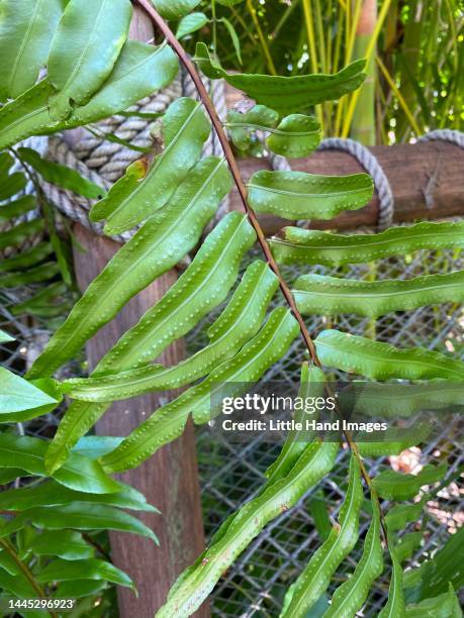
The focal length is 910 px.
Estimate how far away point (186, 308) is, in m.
0.403
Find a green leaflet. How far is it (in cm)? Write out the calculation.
Position in the image: (166, 321)
Endpoints: (47, 465), (249, 224)
Size in the image = sqrt((249 - 47)^2 + (465 - 224)^2) = 314 px
True size: about 14.0 cm
Distance from the camera = focal length * true size / size in the image = 910 * 14.0 / 314 = 40.6 cm
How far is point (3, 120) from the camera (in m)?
0.376
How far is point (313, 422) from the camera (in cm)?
42.0
